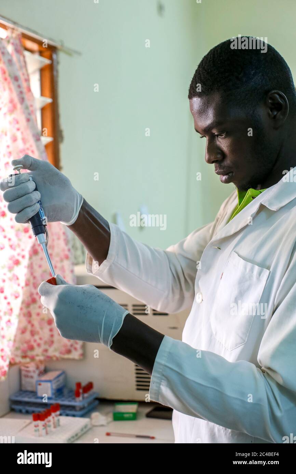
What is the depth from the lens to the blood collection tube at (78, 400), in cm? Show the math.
Opposite edges: (76, 388), (77, 411)
True size across the line of sight ≈ 8.3 cm
Size in pixels = √((77 - 76)² + (411 - 388)²) = 23 px
Focal length ≈ 420 px
Distance from the camera = focal length · true size / size in pixels = 420 · 8.3 / 23 = 151.6 cm
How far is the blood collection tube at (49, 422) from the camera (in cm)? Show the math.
Opposite edges: (48, 408), (50, 431)
True size across the line of sight ≈ 7.3 cm
Size in pixels = √((50 - 48)² + (431 - 408)²) = 23 px
Distance from the camera = focal length · true size / size in pixels = 420 · 7.3 / 23 = 133.3 cm
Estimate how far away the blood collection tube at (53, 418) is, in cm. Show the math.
Opposite edges: (52, 405), (55, 428)
True size across the line of sight ≈ 7.3 cm
Size in pixels = √((55 - 52)² + (428 - 405)²) = 23 px
Distance from the camera = focal length · true size / size in pixels = 420 · 7.3 / 23 = 133.3 cm
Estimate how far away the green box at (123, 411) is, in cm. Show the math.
Opposite edges: (112, 412), (137, 412)
True size across the line of sight ≈ 8.5 cm
Size in pixels = 137 - 112 = 25 px
Distance from the camera = focal length · true size / size in pixels = 420 · 8.5 / 25 = 142.8 cm
